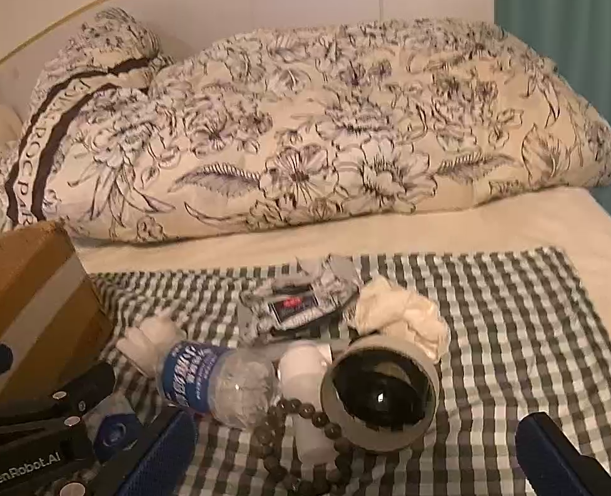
Estimate the camera's range to point x=212, y=177. Answer: 52 centimeters
Check if point x=47, y=424 is closer to camera than point x=154, y=247. (Y/N) Answer: Y
Of the two, point x=598, y=73 and point x=146, y=135, which is closest to the camera? Answer: point x=146, y=135
From the camera's point of view, is point x=419, y=486 more than 50 centimeters away? (Y/N) Answer: N
Is point x=135, y=195 less than 99 centimeters from the camera? (Y/N) Answer: Y
